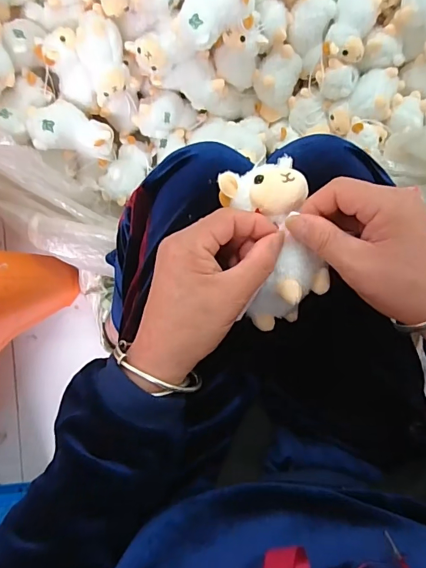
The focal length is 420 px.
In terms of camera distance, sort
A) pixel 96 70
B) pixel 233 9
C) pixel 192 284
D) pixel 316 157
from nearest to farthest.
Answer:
pixel 192 284 → pixel 316 157 → pixel 233 9 → pixel 96 70

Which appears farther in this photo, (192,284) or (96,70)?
(96,70)

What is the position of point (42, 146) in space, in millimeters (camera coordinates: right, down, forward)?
(-258, -208, 643)

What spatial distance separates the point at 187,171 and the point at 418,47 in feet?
1.66

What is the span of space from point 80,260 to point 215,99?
13.42 inches

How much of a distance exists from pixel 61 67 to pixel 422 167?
552 millimetres

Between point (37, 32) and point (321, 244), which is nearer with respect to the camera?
point (321, 244)

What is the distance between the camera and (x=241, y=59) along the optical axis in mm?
640

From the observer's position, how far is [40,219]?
616 millimetres

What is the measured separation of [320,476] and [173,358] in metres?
0.17

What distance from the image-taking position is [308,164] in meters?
0.34

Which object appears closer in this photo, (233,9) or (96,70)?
(233,9)

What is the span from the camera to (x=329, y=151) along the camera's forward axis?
0.35 m

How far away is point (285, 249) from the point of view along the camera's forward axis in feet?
1.01

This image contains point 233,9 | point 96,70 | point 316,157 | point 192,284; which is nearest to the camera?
point 192,284

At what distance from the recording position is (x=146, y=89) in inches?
27.90

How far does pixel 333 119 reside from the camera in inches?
26.95

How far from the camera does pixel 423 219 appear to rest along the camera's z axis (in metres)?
0.26

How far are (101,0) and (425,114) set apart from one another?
509 mm

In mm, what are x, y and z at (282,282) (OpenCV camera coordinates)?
(52, -1, 310)

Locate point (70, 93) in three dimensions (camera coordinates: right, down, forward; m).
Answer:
(-0.221, -0.297, 0.661)

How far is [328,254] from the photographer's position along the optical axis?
0.28 metres

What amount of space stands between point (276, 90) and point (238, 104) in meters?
0.08
